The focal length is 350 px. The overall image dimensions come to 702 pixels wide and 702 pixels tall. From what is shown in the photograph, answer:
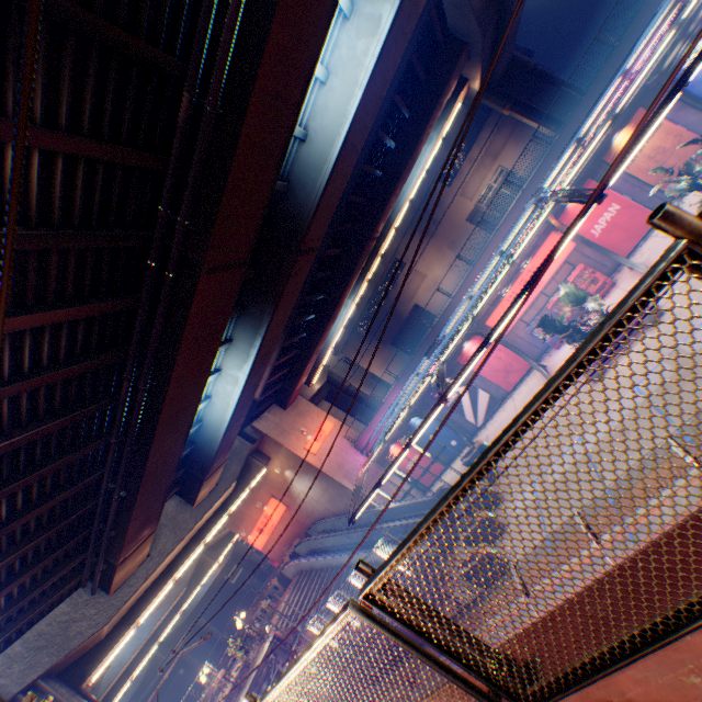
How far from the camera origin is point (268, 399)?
2972 centimetres

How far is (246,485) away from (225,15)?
24.7m

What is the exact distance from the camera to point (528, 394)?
22266 millimetres

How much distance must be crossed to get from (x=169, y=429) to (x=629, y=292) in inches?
519

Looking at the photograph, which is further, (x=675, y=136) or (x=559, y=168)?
(x=675, y=136)

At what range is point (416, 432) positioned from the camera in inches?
497

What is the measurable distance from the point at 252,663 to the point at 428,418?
61.2ft

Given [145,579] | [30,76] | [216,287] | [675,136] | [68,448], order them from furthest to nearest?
[675,136] > [145,579] > [68,448] > [216,287] > [30,76]

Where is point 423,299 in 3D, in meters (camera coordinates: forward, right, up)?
(45.06, 9.36, 6.55)

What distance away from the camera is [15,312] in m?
7.00

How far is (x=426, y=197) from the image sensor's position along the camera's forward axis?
41.1 m

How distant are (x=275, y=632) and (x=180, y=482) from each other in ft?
35.4

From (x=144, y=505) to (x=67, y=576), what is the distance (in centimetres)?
540

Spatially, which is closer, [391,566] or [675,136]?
[391,566]

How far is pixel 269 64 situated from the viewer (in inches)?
272

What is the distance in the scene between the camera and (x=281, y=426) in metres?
28.7

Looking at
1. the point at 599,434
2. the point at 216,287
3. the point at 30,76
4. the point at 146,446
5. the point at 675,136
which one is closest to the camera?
the point at 30,76

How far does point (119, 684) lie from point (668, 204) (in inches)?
1459

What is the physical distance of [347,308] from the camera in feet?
103

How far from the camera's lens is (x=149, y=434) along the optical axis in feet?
37.1

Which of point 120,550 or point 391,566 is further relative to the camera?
point 120,550

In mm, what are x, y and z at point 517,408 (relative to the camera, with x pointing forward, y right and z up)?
(22562, 10682, -3702)

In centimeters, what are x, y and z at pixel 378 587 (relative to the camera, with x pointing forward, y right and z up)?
(219, 17, -147)
